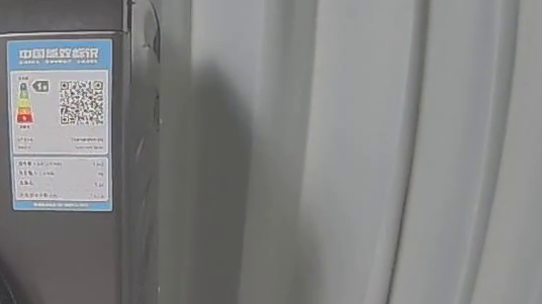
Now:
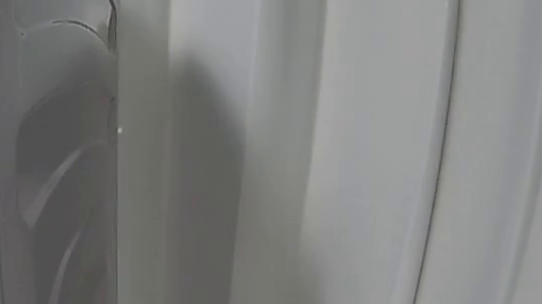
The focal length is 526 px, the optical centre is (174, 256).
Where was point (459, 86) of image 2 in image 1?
[428, 83]
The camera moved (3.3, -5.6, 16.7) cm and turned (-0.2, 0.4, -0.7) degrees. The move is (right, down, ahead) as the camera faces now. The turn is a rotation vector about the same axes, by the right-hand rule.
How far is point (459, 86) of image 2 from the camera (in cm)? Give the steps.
Same point in image 1: (428, 83)
Lens distortion: too large to triangulate
Depth ≈ 69.7 cm
